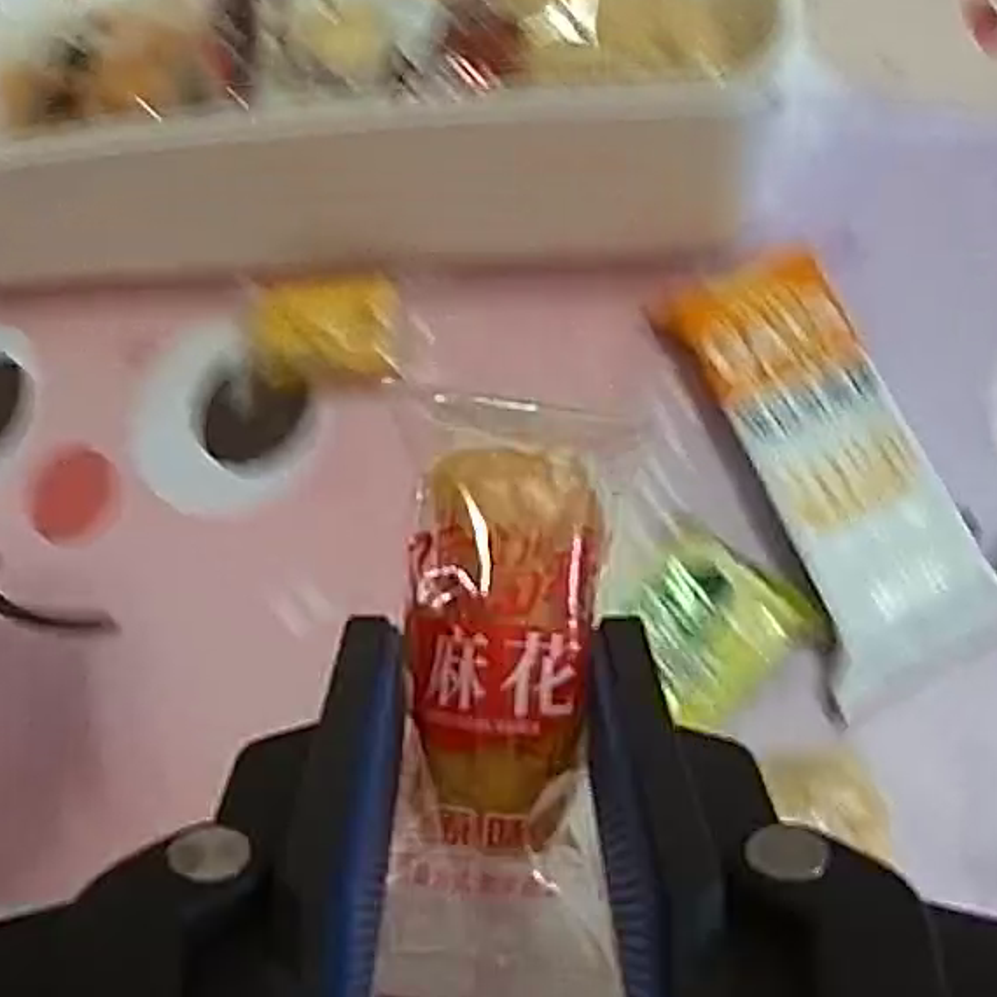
Measured end to end, the red-and-orange snack packet at <501, 620> is approximately 46 millimeters.
A gripper closing on the red-and-orange snack packet at <501, 620> needs an opening of about 19 millimeters.
The vector from the green packet at <716, 620> to the orange-and-white bar packet at <838, 497> has a length of 44 millimeters.
Of the pair the red-and-orange snack packet at <501, 620> and the small yellow packet at <331, 331>, the one farther out is the small yellow packet.
